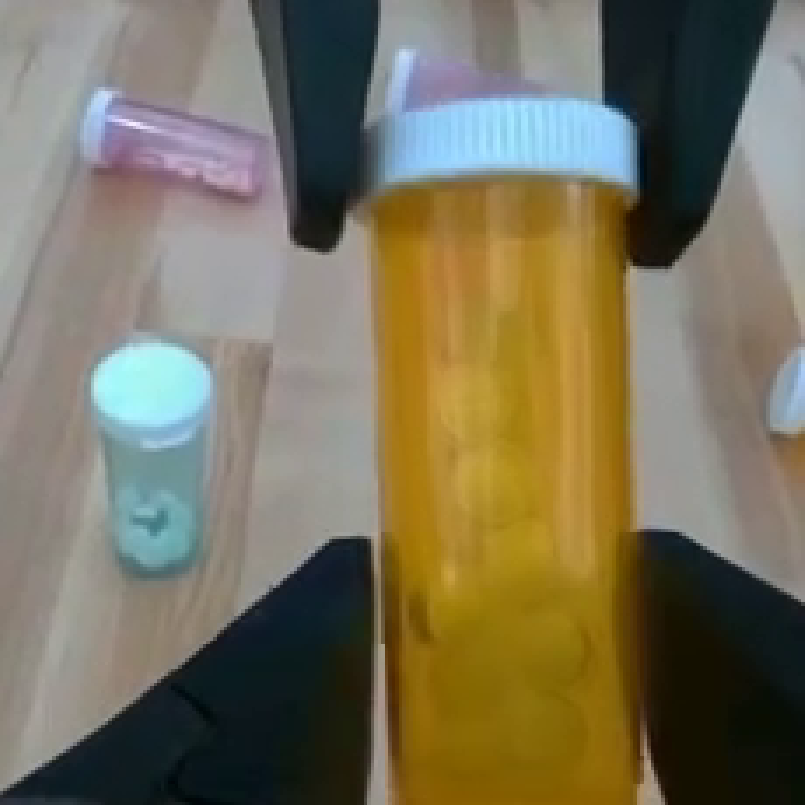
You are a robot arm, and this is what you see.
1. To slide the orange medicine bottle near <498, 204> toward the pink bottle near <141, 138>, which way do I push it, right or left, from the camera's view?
left
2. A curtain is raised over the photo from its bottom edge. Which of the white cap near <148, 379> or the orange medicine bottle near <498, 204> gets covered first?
the white cap
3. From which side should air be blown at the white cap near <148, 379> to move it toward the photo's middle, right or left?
left
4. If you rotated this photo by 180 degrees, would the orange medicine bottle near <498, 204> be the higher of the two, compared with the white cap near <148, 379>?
no
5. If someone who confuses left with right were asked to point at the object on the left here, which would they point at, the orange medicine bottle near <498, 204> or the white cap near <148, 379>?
the orange medicine bottle
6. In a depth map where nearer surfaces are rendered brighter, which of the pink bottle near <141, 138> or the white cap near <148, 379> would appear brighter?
the white cap
